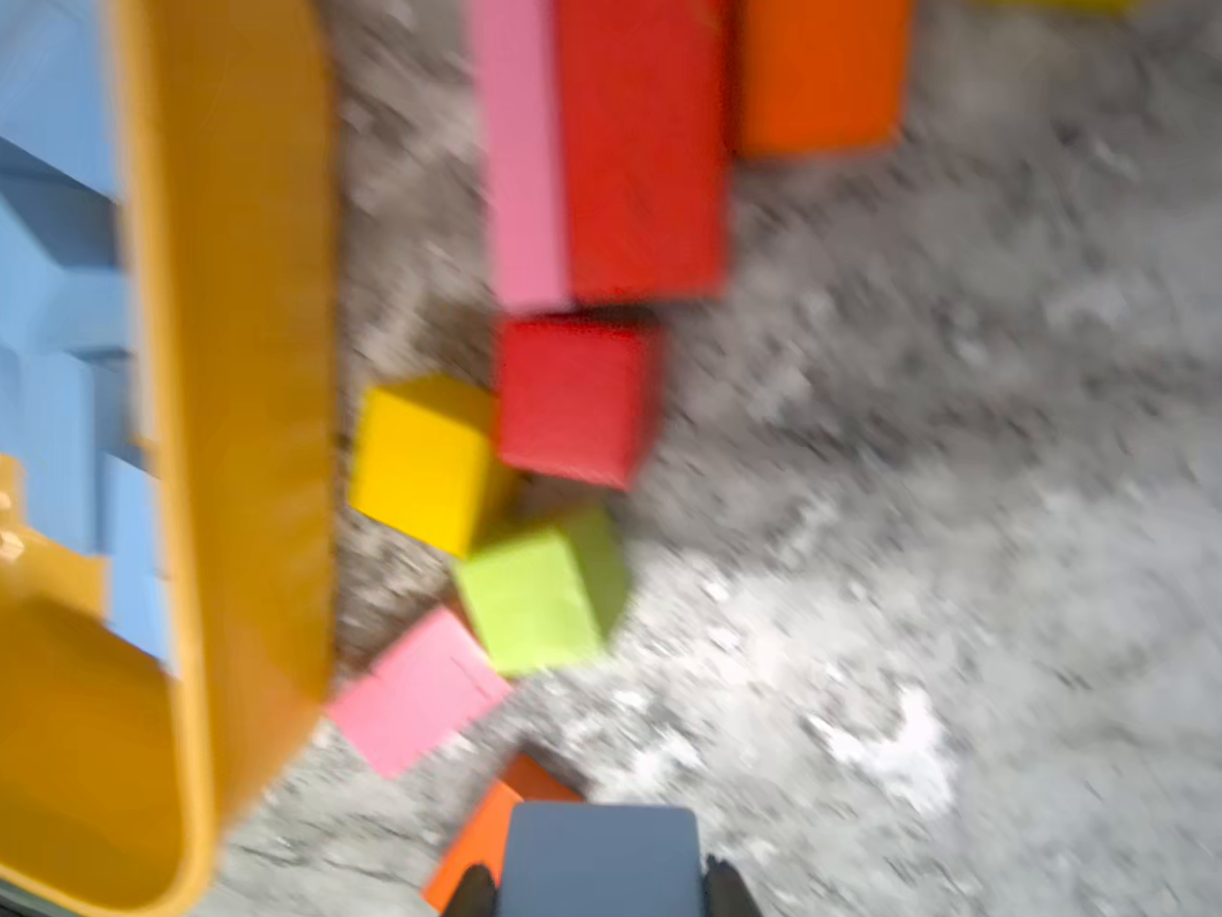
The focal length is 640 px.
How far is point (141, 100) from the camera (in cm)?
10.0
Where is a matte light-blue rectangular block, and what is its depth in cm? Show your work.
Position in the image: (70, 387)
Opposite edges: (72, 548), (74, 356)
Apparent span = sqrt((74 - 72)^2 + (548 - 356)^2) = 192 px
Real span ≈ 5.9 cm
Depth = focal length * real span / apparent span = 640 * 5.9 / 192 = 19.7 cm
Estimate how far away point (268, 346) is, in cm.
14.1
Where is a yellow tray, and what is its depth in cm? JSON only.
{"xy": [8, 728], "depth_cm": 21.3}
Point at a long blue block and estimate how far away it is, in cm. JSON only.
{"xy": [39, 102], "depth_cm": 14.5}
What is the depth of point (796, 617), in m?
0.163
